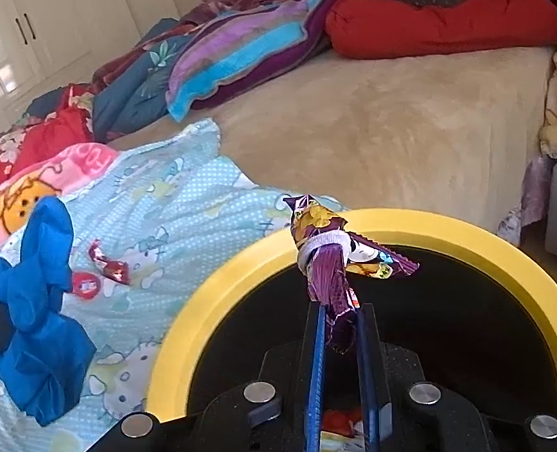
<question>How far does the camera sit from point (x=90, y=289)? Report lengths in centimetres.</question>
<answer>44 centimetres</answer>
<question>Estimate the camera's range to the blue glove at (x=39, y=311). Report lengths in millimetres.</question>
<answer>120 millimetres</answer>
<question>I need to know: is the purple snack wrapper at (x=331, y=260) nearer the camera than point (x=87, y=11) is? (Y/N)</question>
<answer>Y</answer>
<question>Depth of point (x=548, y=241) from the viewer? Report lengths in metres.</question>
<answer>0.69 metres</answer>
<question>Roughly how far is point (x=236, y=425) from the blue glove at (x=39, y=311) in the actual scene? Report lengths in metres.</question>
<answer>0.09 metres</answer>
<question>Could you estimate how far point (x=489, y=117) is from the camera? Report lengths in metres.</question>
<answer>0.53 metres</answer>
